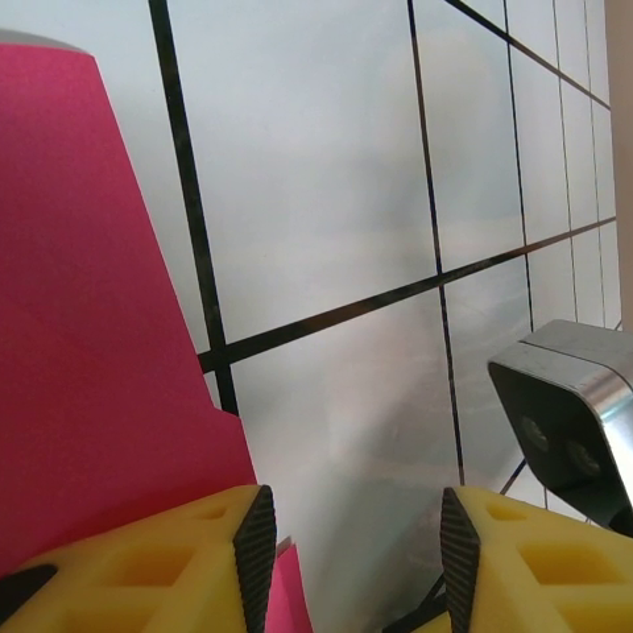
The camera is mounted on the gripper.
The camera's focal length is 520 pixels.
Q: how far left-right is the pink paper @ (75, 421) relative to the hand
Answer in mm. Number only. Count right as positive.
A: -41
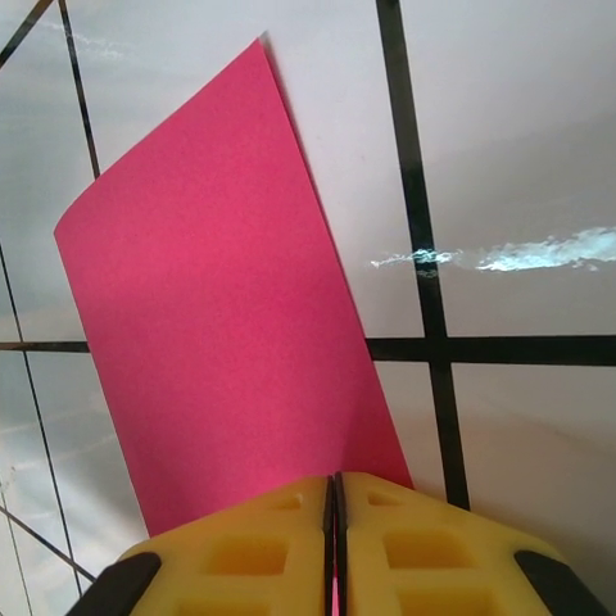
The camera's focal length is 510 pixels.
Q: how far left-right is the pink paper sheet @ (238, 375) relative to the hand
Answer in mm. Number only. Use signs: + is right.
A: -21
